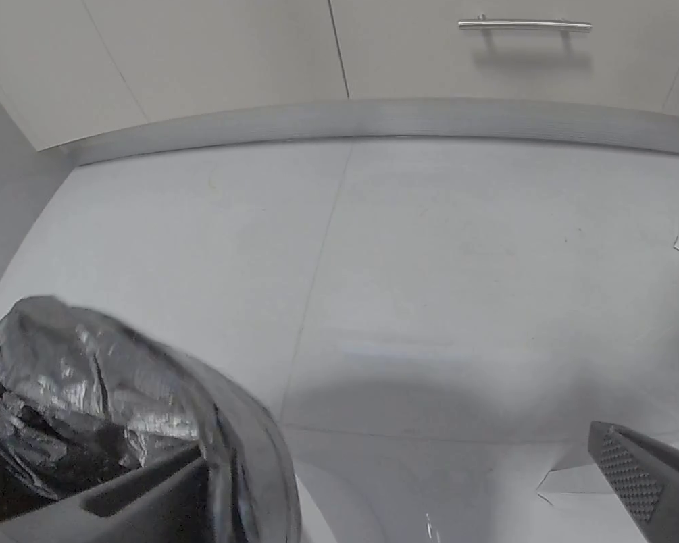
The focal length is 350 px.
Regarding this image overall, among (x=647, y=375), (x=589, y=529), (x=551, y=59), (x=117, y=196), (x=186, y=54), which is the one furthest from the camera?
(x=117, y=196)

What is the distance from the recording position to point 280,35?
1.325 feet

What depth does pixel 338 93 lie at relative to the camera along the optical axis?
1.515 ft

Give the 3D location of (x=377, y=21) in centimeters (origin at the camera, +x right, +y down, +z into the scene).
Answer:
(3.3, -29.9, 36.3)

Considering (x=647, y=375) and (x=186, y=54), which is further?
(x=186, y=54)

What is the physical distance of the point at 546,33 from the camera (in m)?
0.309

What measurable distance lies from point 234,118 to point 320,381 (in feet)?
1.602

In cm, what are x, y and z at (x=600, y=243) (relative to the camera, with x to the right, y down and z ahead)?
(33.8, -3.5, 37.3)

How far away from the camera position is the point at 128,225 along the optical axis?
2.002 ft

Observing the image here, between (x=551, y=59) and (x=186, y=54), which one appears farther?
(x=186, y=54)

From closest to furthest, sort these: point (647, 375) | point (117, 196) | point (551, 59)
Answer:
point (647, 375), point (551, 59), point (117, 196)

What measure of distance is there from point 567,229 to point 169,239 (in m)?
0.602

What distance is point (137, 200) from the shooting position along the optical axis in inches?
25.44

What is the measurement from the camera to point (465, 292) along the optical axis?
1.275 ft

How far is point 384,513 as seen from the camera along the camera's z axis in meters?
0.290

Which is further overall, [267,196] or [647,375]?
[267,196]

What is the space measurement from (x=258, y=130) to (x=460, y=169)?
14.66 inches

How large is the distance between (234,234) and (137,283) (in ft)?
0.568

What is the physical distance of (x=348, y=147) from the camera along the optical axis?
0.581 metres

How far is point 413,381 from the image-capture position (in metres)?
0.350

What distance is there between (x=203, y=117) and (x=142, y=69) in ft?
0.495

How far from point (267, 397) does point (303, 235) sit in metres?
0.221

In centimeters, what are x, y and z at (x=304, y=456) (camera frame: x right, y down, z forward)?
(-4.2, 18.8, 34.1)
